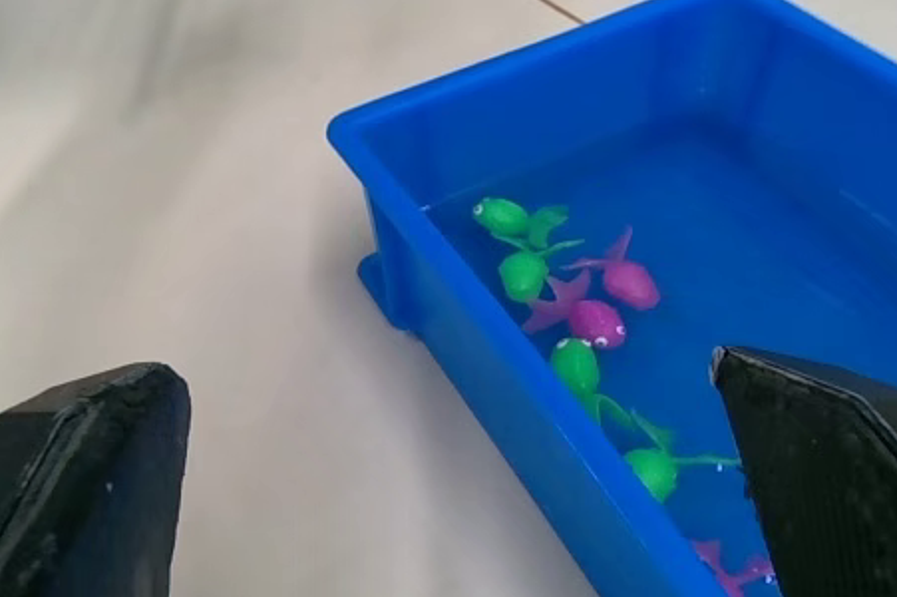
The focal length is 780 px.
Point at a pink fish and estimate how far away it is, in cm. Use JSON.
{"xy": [629, 281], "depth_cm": 28.9}
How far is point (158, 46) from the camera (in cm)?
46.7
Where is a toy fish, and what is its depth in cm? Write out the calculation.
Position in the image: (504, 217)
Edges: (473, 217), (554, 228)
Apparent span = sqrt((554 - 473)^2 + (228 - 217)^2) = 82 px
Actual span: about 3.4 cm
Depth = focal length * actual span / apparent span = 780 * 3.4 / 82 = 32.3 cm
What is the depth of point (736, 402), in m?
0.095
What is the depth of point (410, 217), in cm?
24.6
